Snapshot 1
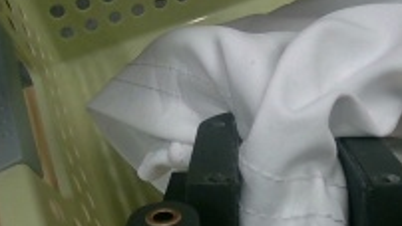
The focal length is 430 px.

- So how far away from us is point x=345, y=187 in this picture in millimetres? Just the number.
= 83
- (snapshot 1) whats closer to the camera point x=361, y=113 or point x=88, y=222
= point x=361, y=113
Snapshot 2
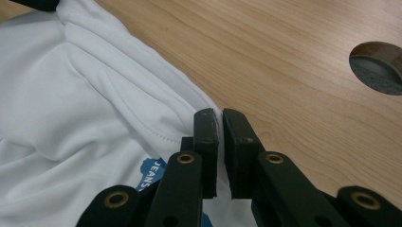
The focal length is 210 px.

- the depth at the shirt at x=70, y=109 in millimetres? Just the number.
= 124
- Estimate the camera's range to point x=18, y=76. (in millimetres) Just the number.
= 146
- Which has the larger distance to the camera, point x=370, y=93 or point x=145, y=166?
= point x=370, y=93
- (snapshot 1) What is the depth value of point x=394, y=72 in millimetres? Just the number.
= 88
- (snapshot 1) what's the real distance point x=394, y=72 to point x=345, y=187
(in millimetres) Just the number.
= 27
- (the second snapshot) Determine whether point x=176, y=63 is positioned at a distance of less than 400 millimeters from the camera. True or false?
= True
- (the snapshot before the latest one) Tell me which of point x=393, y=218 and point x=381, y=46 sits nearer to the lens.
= point x=393, y=218
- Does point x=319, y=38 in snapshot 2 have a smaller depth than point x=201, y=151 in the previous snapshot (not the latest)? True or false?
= False
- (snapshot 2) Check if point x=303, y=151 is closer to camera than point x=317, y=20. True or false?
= True
